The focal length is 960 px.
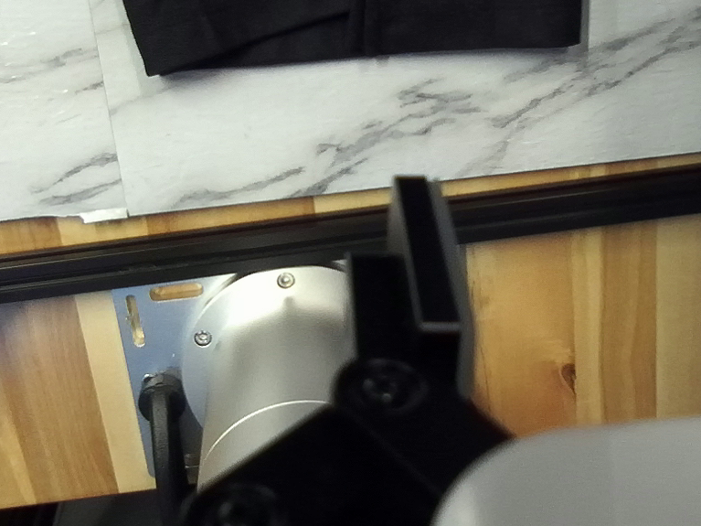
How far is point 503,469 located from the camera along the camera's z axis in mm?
79

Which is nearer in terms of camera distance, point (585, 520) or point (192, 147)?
point (585, 520)

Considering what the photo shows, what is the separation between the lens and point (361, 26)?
0.450m

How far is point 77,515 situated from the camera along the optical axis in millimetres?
1116

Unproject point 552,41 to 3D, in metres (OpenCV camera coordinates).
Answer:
(0.096, -0.106, 0.459)

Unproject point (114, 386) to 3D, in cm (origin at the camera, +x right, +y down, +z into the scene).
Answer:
(-13.2, 6.9, 53.8)

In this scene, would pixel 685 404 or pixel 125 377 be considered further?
pixel 685 404

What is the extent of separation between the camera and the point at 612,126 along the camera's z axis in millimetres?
492

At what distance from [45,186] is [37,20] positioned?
8.4cm

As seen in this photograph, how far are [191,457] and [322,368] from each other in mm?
154

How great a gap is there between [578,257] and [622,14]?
13.2 cm

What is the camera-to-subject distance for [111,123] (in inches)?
18.49

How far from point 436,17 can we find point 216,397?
0.207 m

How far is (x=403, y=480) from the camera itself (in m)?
0.100

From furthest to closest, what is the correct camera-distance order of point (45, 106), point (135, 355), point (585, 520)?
point (135, 355) > point (45, 106) > point (585, 520)

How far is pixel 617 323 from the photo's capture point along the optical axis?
54.7 cm

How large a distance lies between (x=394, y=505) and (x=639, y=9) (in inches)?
16.32

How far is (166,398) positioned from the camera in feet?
1.717

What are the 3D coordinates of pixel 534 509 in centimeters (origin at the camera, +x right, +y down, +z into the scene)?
(1.4, 1.9, 7.6)

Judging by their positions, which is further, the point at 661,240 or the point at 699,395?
the point at 699,395

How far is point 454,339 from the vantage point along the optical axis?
113 millimetres

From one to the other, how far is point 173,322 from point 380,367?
1.380 ft

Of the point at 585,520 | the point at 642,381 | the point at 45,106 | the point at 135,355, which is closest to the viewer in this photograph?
the point at 585,520
